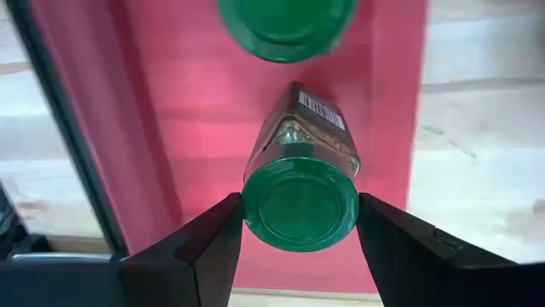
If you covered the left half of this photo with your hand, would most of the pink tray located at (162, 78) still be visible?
No
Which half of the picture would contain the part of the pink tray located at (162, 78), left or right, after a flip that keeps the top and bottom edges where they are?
Right
